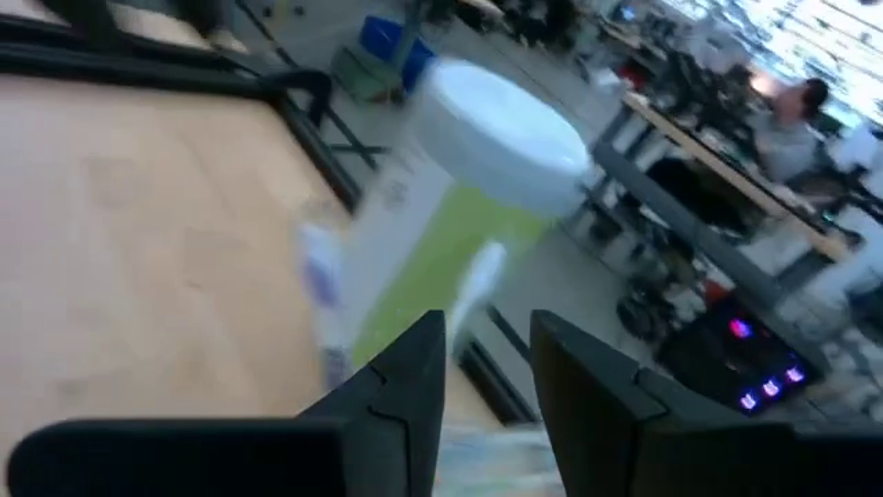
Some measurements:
- How far ahead of the fingertips is the white cap, measured along the gripper's pointing direction, in inches? A rough figure will do.
= 5
- If you want to line up with the white cap, is it a left or a right move?
= right
